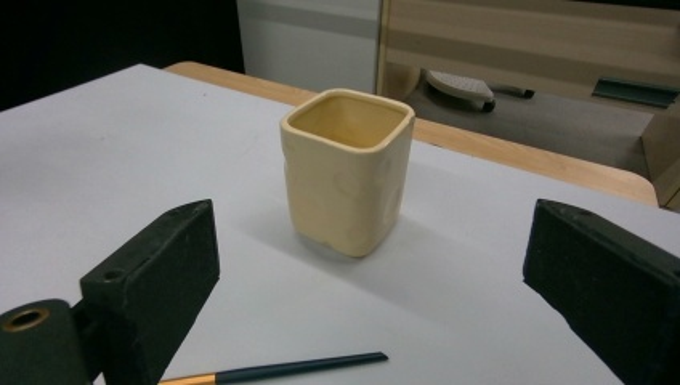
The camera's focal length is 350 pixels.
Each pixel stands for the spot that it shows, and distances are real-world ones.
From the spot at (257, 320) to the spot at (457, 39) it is 1.33 meters.
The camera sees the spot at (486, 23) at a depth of 1.21 meters.
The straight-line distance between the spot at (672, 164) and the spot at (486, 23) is 0.82 meters.
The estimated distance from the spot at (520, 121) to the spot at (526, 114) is 0.09 meters.
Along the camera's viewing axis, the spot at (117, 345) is 0.06 meters out.
